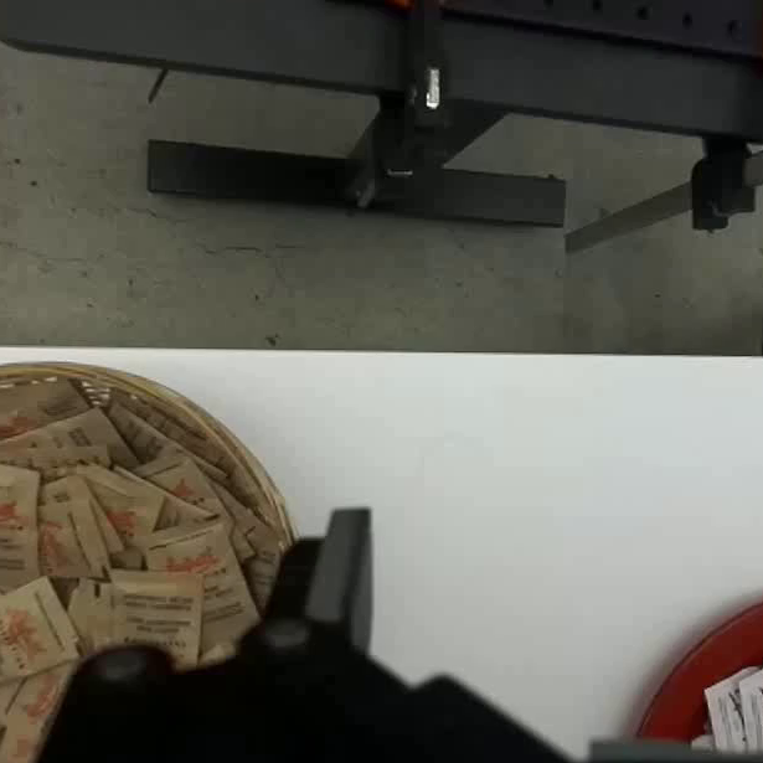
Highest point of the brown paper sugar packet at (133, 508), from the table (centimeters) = 5.6
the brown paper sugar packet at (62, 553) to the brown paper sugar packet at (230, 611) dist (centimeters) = 8.3
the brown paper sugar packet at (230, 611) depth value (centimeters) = 44.4
